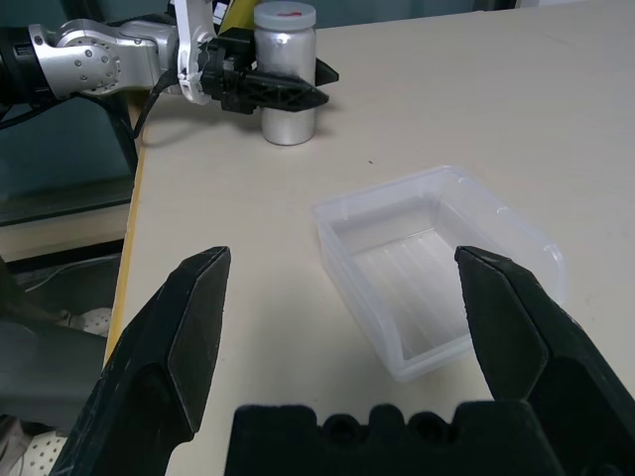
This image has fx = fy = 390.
I'd like to know which is nearer the camera: the bottle seen at (287, 52) or the box seen at (437, 269).
The box

How far back from the lens is pixel (518, 186)?
Around 30.6 centimetres

What's the depth to pixel (607, 123)?
Around 38.5 centimetres

